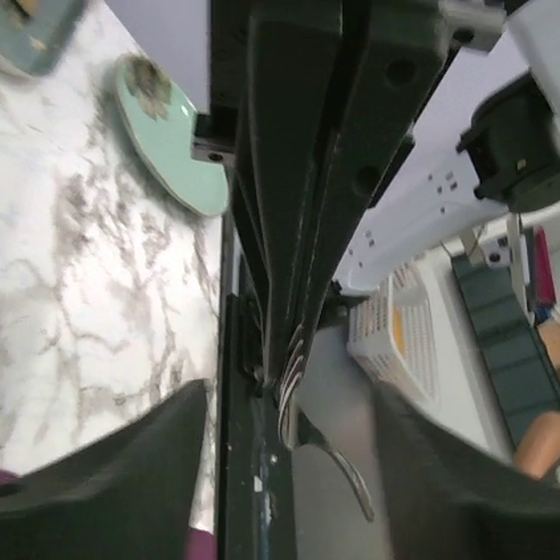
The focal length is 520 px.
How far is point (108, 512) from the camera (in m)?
0.07
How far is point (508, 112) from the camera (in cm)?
41.8
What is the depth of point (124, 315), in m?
0.44
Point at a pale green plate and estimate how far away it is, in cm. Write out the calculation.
Location: (159, 116)
Endpoints: (130, 56), (206, 215)
Span in pixels = √((206 - 130)² + (215 - 56)²) = 176 px
Physical span ≈ 19.3 cm
Depth = focal length · physical span / span in pixels = 520 · 19.3 / 176 = 57.0 cm
